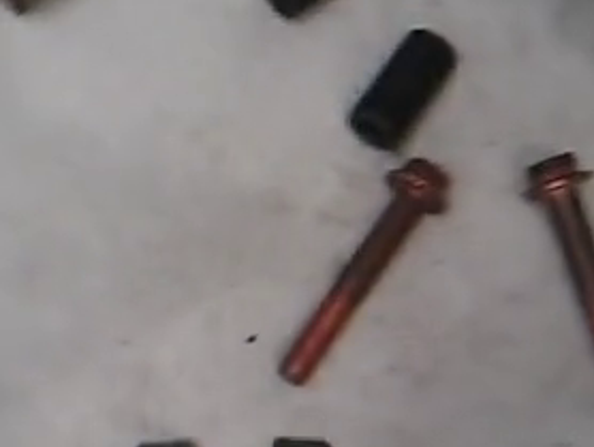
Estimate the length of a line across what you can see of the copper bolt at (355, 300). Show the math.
Real size: about 7.0 cm
Opposite edges: (309, 382), (433, 164)
Size in the image = sqrt((433 - 309)^2 + (382 - 164)^2) = 251 px
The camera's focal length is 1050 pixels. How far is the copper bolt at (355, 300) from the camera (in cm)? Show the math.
Depth = focal length * real size / size in the image = 1050 * 7.0 / 251 = 29.3 cm
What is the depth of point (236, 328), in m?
0.30
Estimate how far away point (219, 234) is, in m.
0.30
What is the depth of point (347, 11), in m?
0.32
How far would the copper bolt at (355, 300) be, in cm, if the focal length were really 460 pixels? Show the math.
Depth = focal length * real size / size in the image = 460 * 7.0 / 251 = 12.8 cm
